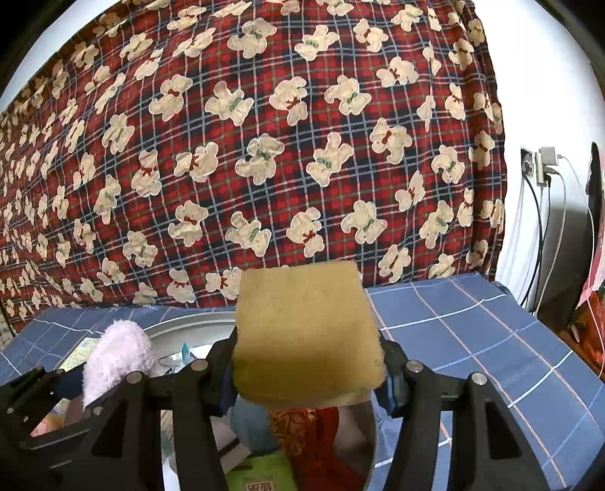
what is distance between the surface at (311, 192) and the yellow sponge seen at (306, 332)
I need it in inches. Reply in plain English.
Measured in 3D, the distance from the surface at (311, 192) to the yellow sponge seen at (306, 332) is 11.4 in.
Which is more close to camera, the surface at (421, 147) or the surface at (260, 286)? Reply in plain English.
Of the surface at (421, 147) and the surface at (260, 286), the lower depth value goes to the surface at (260, 286).
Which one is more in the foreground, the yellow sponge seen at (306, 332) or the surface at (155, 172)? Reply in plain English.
Depth-wise, of the yellow sponge seen at (306, 332) and the surface at (155, 172), the nearer is the yellow sponge seen at (306, 332).
